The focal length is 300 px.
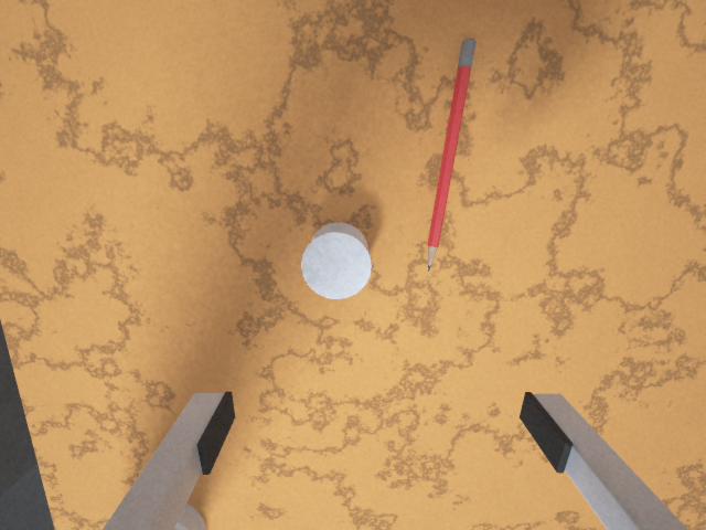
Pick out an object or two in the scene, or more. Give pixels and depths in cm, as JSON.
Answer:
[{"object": "cylinder", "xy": [337, 262], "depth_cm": 18.7}, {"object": "pencil", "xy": [450, 145], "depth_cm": 19.7}]

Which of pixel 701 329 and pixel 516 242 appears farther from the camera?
pixel 701 329

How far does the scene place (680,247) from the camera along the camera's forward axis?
0.742ft

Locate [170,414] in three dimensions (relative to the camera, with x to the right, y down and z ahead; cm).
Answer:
(-16.4, 13.4, 26.8)

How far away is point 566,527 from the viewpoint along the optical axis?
31.3 cm

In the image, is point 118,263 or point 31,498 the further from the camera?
point 31,498

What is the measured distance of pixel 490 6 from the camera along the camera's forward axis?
0.18 metres

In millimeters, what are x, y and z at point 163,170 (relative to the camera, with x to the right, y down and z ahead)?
(-132, -66, 208)

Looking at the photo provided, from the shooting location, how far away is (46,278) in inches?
9.08

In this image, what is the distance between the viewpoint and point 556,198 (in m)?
0.21

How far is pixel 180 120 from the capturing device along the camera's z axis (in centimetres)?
19.9

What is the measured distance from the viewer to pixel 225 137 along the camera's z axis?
202mm

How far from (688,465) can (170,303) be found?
50.1cm

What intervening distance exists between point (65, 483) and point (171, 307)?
23.1 centimetres

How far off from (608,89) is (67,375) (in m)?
0.47

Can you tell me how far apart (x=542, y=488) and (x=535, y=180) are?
30.1 centimetres

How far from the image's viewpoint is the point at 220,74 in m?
0.19
